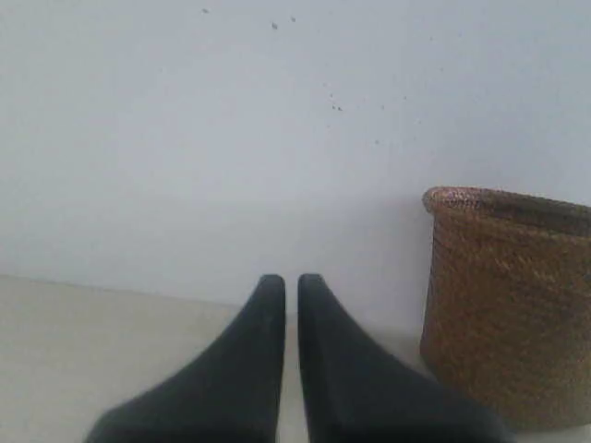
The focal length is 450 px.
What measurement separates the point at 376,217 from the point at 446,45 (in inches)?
9.96

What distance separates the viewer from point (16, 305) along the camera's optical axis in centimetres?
61.9

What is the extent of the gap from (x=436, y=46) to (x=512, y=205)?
245mm

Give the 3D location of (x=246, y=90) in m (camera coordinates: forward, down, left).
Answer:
(0.637, -0.154, 0.067)

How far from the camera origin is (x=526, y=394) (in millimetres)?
487

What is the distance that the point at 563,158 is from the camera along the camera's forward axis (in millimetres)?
643

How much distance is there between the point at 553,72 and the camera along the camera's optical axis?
2.028 ft

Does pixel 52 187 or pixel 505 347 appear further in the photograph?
pixel 52 187

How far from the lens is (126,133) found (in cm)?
65.8

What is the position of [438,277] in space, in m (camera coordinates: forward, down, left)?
(0.554, 0.093, -0.175)

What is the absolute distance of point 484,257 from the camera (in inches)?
18.82

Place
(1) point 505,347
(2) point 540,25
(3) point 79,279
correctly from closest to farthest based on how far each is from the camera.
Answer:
(1) point 505,347, (2) point 540,25, (3) point 79,279

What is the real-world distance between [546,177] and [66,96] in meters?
0.691

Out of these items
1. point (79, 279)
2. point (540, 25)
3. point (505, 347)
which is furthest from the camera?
point (79, 279)

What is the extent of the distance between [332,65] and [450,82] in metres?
0.162

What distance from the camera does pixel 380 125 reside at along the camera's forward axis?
64.1 cm

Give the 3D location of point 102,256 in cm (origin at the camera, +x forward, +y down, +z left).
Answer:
(70.0, 8.4, 29.2)

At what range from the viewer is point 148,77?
64.0 centimetres

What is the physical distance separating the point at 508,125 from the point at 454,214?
0.216m

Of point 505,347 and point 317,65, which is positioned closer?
point 505,347

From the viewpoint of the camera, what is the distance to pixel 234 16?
2.023ft

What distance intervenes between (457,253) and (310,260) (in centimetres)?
24.0

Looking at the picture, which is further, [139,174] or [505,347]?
[139,174]
